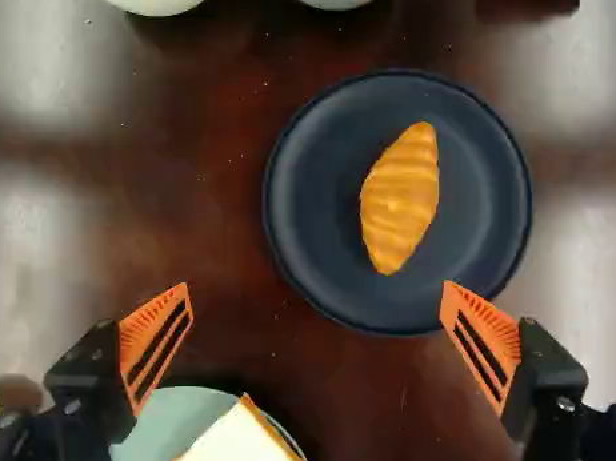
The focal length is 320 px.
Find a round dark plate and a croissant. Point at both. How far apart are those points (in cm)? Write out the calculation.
Round dark plate: pixel (336, 136), depth ≈ 31.6 cm
Croissant: pixel (399, 199), depth ≈ 27.3 cm
Offset in the image plane ≈ 8.3 cm
Depth offset = 31.6 - 27.3 = 4.3 cm
Straight-line distance = sqrt(offset in the image plane^2 + depth offset^2) = sqrt(8.3^2 + 4.3^2) = 9.3 cm
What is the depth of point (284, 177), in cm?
31.1
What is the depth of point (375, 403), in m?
0.31
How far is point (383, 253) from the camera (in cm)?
28.0
